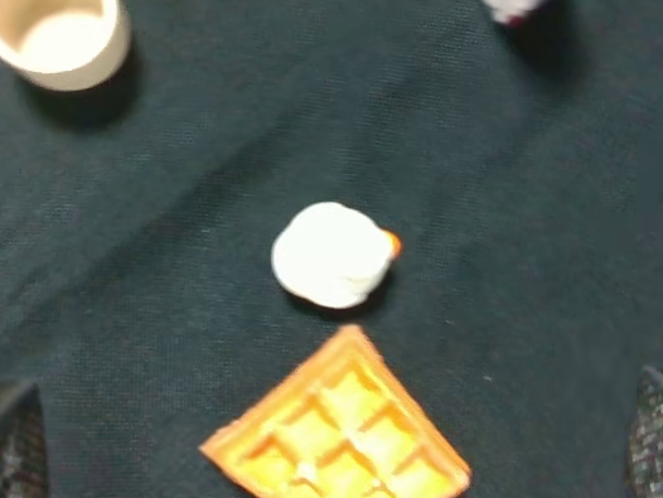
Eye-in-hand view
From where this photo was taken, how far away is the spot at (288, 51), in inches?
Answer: Its depth is about 14.4in.
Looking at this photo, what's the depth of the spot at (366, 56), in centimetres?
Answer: 36.9cm, roughly.
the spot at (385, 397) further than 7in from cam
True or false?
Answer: true
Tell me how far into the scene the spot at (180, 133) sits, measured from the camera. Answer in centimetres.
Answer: Approximately 35.9cm.
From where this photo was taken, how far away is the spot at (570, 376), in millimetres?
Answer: The camera is 374mm from the spot at (570, 376).
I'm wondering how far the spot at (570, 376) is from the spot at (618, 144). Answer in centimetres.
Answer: Somewhere around 11.5cm.
